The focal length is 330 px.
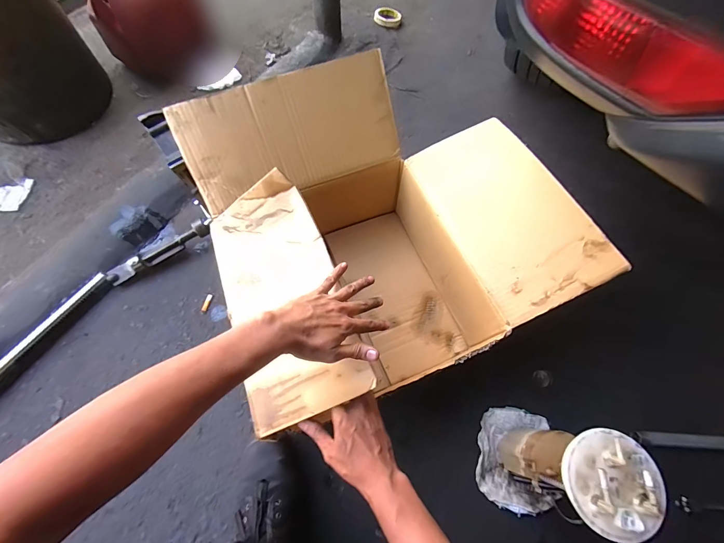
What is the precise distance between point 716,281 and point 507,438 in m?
0.60

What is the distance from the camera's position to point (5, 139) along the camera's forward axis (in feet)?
3.18

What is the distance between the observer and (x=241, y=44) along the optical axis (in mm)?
1215

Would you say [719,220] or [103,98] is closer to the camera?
[719,220]

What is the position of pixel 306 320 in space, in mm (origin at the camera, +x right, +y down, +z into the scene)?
(-72, 63, 424)

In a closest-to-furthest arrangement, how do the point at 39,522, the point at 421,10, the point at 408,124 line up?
the point at 39,522 < the point at 408,124 < the point at 421,10

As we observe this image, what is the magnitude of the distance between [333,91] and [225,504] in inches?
32.24

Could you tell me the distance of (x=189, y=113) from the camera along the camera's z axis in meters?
0.59

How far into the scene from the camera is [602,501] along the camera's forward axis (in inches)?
16.57

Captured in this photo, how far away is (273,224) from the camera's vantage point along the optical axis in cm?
58.6

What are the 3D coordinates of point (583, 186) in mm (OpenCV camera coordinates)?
(646, -248, 955)

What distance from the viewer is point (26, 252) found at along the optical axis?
0.85 metres

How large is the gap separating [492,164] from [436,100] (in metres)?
0.60

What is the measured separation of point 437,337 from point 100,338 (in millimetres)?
785

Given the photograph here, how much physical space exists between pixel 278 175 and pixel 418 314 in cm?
44.0

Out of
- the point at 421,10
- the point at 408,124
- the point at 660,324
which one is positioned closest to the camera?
the point at 660,324

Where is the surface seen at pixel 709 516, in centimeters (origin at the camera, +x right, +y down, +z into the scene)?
(66.9, 47.2, 63.0)

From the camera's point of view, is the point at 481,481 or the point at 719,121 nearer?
the point at 719,121

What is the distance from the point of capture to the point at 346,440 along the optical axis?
0.45 m

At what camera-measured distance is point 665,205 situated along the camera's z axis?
0.82 m

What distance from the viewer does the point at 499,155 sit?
0.62m

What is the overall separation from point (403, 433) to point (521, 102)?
1015 mm

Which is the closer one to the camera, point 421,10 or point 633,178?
point 633,178
